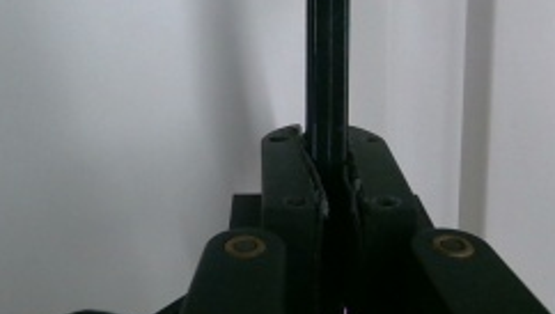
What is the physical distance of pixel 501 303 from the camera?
0.062 meters

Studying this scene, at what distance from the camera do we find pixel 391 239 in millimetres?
80

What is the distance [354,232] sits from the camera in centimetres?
8.5

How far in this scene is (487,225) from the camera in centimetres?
22.1

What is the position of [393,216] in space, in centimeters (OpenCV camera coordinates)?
(1.8, 0.9, 8.0)

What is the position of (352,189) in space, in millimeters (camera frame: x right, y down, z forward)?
(13, 6, 90)

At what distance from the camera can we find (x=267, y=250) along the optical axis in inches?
2.89

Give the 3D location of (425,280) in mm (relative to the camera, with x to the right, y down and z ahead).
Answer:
(21, 17, 69)

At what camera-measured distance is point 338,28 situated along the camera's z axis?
0.301 ft

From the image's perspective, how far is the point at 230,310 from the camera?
62 millimetres

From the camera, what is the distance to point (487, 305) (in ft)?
0.203

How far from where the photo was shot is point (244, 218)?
3.60 inches
